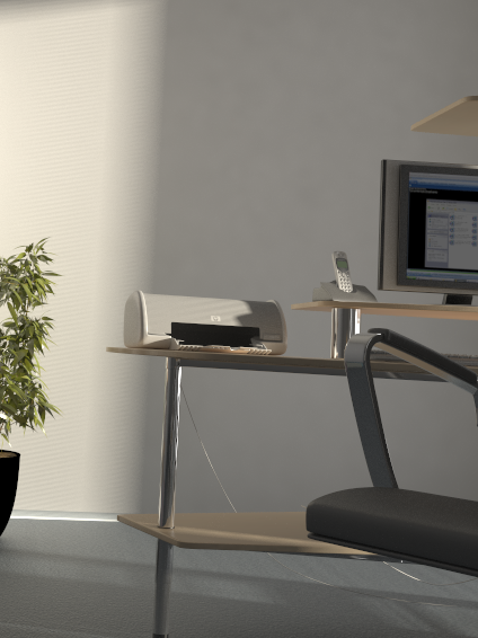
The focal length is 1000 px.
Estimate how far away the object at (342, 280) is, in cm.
284.2
